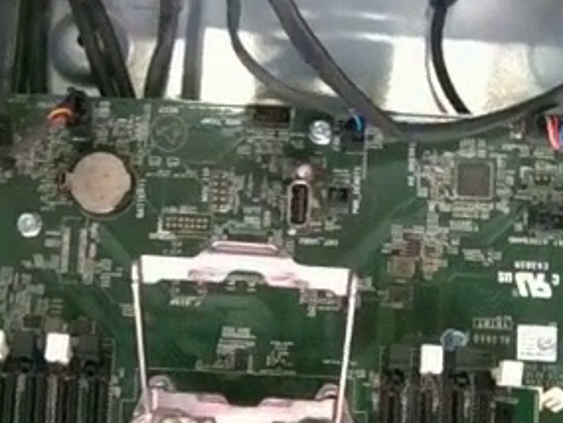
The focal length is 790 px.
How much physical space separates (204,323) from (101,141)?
0.070 metres

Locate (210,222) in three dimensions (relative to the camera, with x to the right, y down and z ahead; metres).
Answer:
(-0.023, 0.004, 0.260)

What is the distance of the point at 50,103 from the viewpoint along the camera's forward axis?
0.268 meters

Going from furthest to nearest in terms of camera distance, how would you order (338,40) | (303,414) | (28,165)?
(338,40), (28,165), (303,414)

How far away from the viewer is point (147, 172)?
0.865ft

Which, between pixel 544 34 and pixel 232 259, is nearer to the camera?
pixel 232 259

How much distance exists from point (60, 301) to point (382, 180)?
0.113m

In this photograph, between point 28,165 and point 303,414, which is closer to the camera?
point 303,414

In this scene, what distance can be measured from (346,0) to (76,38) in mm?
97

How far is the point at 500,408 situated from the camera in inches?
9.14

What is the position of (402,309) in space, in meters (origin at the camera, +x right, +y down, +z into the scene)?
(0.039, 0.032, 0.254)

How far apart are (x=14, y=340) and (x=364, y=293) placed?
11.1 cm

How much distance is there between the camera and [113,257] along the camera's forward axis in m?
0.259

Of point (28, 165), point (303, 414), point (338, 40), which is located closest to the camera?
point (303, 414)

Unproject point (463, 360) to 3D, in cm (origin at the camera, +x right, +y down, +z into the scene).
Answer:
(5.5, 4.5, 23.3)

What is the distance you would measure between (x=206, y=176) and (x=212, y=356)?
0.059m

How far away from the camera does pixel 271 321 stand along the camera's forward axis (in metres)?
0.254

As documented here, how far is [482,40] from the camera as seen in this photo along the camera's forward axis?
0.284 meters

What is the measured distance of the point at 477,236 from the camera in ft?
0.848

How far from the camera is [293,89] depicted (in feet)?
0.906

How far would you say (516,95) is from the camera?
280 mm

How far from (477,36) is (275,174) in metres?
0.089
